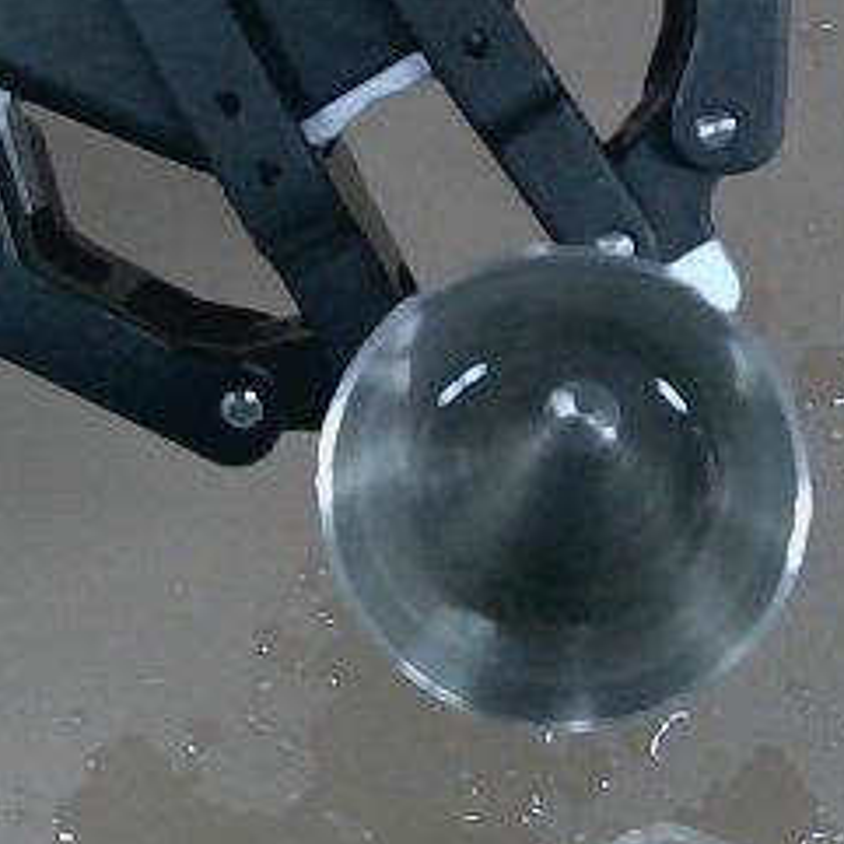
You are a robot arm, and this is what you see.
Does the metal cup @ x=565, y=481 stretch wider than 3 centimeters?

yep

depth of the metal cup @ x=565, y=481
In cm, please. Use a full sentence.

From the viewpoint of this photo, the metal cup @ x=565, y=481 is 18.4 centimeters away.

